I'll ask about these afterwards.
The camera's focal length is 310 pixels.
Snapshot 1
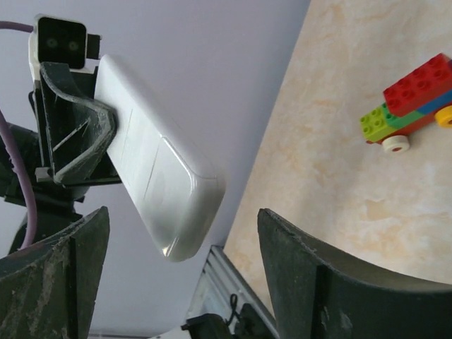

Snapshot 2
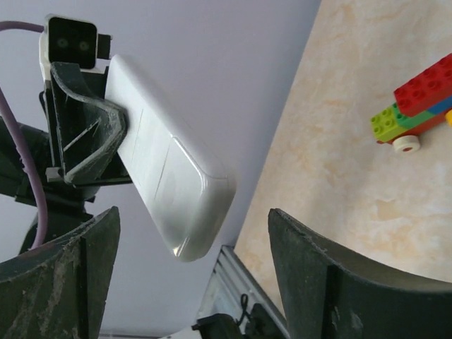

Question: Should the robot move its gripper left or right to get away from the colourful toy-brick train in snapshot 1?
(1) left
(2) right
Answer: 1

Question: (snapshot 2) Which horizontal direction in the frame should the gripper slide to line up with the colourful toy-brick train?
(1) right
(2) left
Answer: 1

